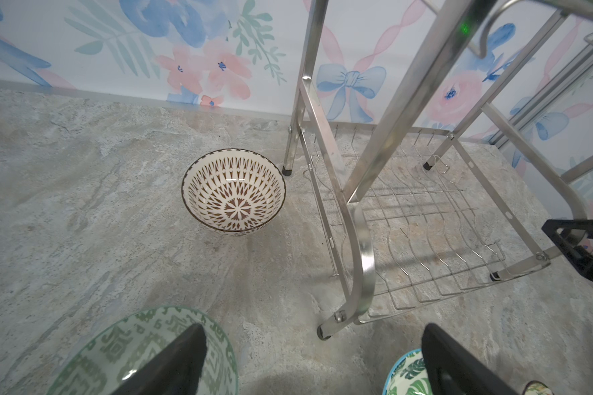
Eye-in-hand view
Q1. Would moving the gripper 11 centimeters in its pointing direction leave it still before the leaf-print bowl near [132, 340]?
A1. nope

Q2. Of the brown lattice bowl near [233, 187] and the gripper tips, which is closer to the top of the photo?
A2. the brown lattice bowl near [233, 187]

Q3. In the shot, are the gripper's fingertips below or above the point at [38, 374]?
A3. above

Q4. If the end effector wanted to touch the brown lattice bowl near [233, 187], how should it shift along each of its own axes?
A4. 11.1 centimeters to the left / 3.0 centimeters down / 22.7 centimeters forward

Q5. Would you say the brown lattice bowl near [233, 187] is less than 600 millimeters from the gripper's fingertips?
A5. yep

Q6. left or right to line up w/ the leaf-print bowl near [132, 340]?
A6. left

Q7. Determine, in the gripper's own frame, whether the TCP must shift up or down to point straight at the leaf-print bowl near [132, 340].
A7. down

